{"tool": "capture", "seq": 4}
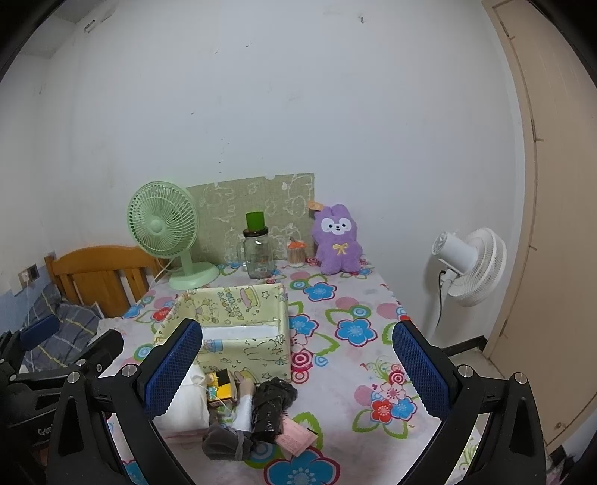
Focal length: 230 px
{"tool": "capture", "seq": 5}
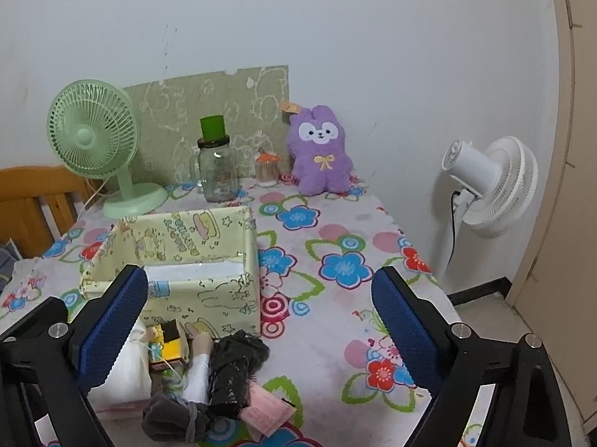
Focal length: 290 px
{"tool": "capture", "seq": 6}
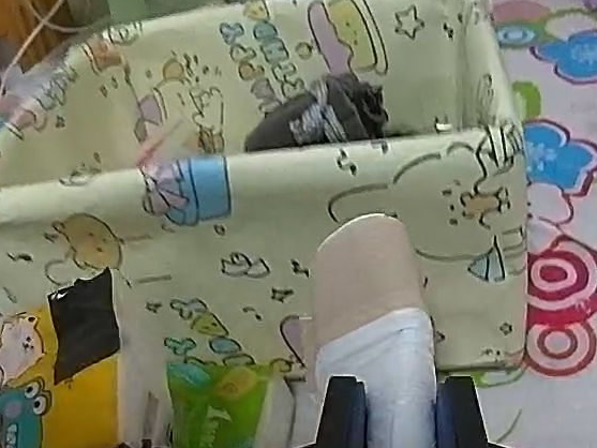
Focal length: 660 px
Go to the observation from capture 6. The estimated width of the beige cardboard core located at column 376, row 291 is 25 millimetres.
